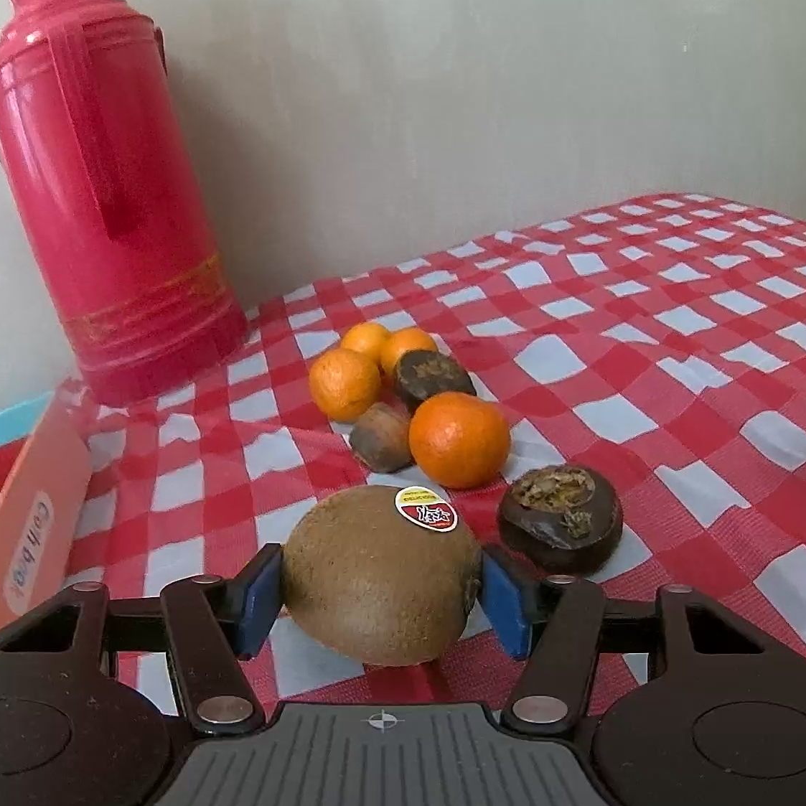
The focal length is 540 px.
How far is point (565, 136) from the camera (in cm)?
50.0
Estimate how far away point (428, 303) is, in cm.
39.5
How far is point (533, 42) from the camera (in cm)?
44.1
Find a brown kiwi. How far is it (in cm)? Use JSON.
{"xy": [381, 588], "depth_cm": 12.0}
